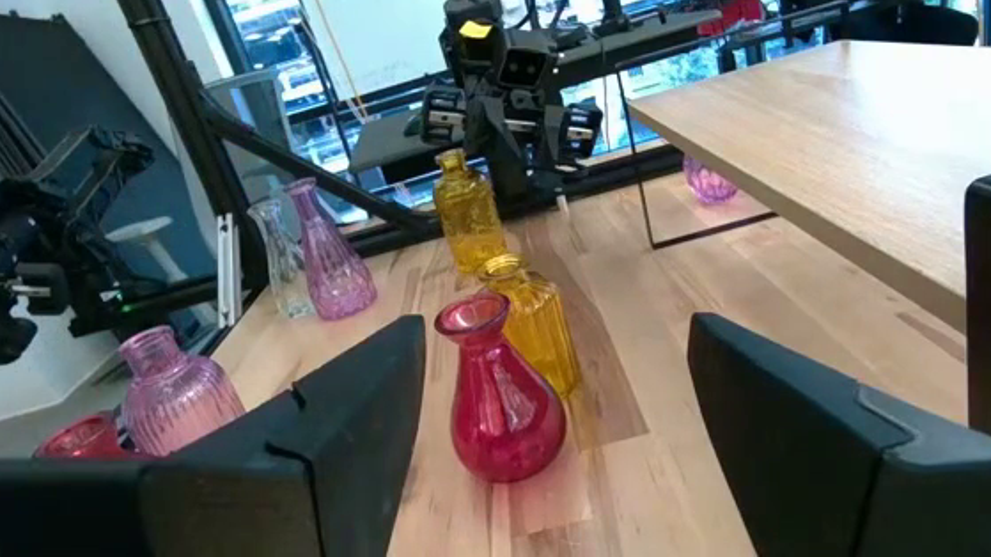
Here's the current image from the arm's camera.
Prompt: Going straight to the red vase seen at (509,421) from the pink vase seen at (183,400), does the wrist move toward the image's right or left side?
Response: right

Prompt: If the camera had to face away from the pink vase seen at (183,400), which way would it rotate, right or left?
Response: right

